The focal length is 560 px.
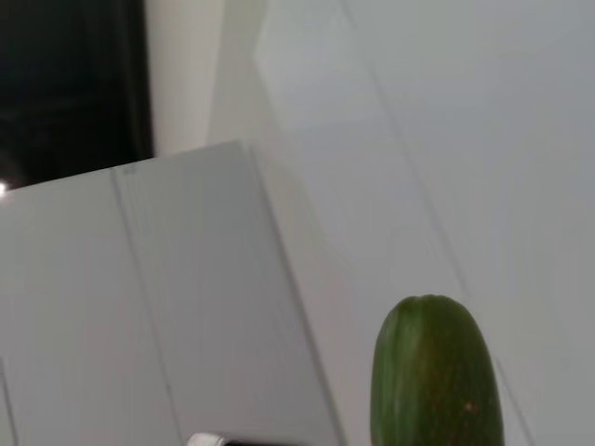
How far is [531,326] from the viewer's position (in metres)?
0.559

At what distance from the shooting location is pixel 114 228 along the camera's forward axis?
136.2 centimetres

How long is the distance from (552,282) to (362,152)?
0.353 m

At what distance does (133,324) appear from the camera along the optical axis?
1312 millimetres

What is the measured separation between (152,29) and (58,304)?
4.701 feet

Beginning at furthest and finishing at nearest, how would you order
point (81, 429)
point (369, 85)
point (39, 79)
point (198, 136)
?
point (39, 79) > point (198, 136) > point (81, 429) > point (369, 85)

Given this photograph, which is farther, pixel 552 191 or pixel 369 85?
pixel 369 85

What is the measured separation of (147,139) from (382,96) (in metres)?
2.629

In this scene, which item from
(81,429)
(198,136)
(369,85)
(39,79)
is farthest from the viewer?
(39,79)

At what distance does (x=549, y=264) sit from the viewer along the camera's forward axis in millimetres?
513

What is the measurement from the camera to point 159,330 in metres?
1.318

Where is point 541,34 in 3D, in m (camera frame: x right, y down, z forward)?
(0.190, -0.152, 0.454)

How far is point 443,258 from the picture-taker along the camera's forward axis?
0.674m

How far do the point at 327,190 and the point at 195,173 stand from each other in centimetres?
57.8

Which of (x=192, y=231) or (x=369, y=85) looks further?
(x=192, y=231)

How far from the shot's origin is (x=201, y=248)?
4.538 feet

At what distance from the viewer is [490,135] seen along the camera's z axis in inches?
21.26

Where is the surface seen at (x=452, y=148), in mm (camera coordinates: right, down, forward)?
(158, -82, 600)

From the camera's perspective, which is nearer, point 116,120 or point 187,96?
point 187,96

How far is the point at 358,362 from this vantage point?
1078mm

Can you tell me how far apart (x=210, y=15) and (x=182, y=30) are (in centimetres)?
39.0

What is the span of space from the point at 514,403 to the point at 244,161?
0.986m

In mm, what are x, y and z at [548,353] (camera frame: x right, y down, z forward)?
(236, 123, 545)
